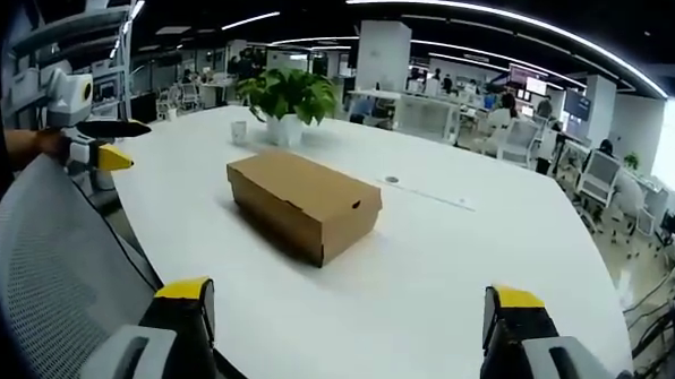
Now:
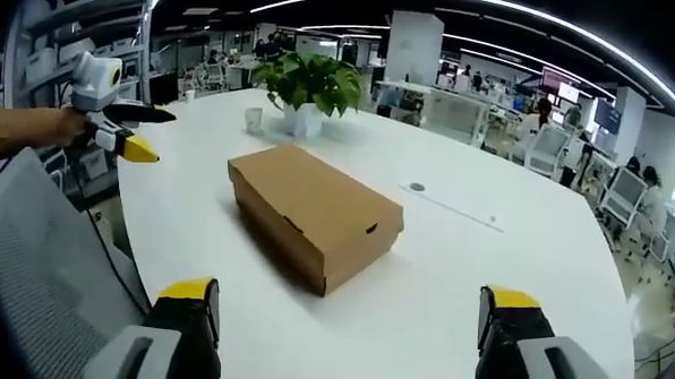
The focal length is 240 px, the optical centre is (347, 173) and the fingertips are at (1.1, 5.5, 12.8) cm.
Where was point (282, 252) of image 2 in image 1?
[281, 235]
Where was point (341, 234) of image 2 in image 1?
[333, 209]
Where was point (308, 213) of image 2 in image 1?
[305, 197]
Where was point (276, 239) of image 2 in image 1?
[276, 224]
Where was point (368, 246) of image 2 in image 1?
[355, 222]
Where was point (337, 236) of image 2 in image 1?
[330, 210]
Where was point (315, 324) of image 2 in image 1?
[315, 290]
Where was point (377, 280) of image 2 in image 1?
[365, 252]
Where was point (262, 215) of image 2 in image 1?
[261, 206]
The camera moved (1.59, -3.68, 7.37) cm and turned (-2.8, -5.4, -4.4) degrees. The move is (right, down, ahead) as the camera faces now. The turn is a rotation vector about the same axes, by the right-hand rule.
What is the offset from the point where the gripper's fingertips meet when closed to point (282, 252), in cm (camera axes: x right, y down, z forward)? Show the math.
Match in image 1: (281, 235)
Lens distortion: small
With the camera's turn undone = (281, 235) rotated by (2.8, 5.4, 4.4) degrees = (301, 217)
Parallax in y = 217 − 252 = -35 px
Pixels from centre = 217 − 173 = 44 px
Depth = (focal length × move down − pixels from centre × move ahead) ÷ parallax = (240 × (-3.68) − 44 × 7.37) ÷ (-35) = (-883.2 − 324.28) ÷ (-35) = -1207.48 ÷ (-35) = 34.5 cm
Right of the camera ≈ -10.0 cm
Down from the camera ≈ 12.2 cm
Offset = (right, down, depth) − fingertips = (-10.0, 12.2, 34.5) − (1.1, 5.5, 12.8) = (-11.1, 6.7, 21.7) cm
Between the fingers? no
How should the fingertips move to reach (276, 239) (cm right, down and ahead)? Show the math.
Match in image 1: (276, 224)
Lens distortion: small
With the camera's turn undone = (276, 224) rotated by (2.8, 5.4, 4.4) degrees = (297, 206)
Parallax in y = 206 − 239 = -33 px
Pixels from centre = 206 − 173 = 33 px
Depth = (focal length × move down − pixels from centre × move ahead) ÷ parallax = (240 × (-3.68) − 33 × 7.37) ÷ (-33) = (-883.2 − 243.21) ÷ (-33) = -1126.41 ÷ (-33) = 34.1 cm
Right of the camera ≈ -10.6 cm
Down from the camera ≈ 9.9 cm
Offset = (right, down, depth) − fingertips = (-10.6, 9.9, 34.1) − (1.1, 5.5, 12.8) = (-11.7, 4.4, 21.3) cm
Between the fingers? no
